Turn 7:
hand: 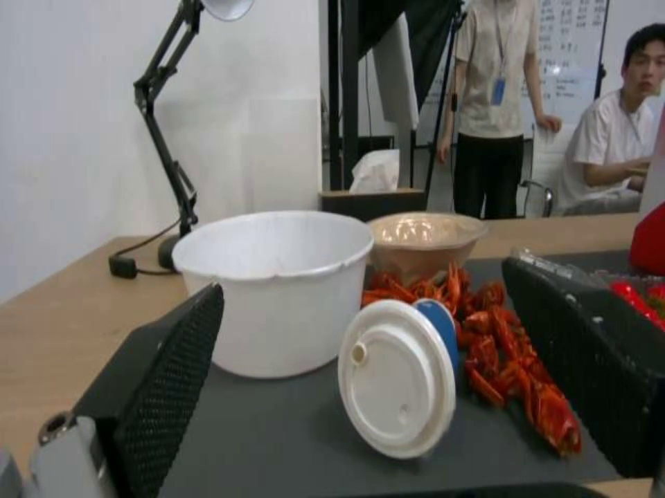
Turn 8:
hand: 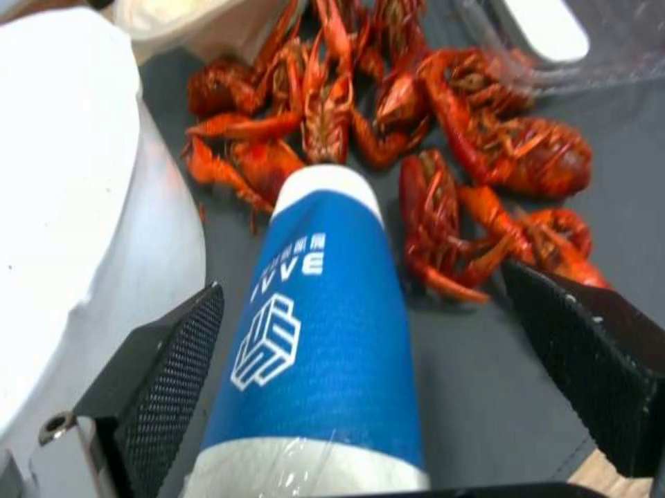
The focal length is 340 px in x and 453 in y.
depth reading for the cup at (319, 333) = 108 mm
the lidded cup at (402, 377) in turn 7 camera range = 227 mm
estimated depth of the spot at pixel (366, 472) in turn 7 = 241 mm
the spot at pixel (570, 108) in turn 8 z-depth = 195 mm
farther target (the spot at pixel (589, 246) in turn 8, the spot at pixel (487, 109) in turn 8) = the spot at pixel (487, 109) in turn 8
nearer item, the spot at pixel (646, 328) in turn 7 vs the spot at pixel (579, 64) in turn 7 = the spot at pixel (646, 328) in turn 7
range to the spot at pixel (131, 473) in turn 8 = 69 mm
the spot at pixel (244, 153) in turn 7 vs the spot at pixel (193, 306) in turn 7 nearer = the spot at pixel (193, 306) in turn 7
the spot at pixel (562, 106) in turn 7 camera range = 2572 mm
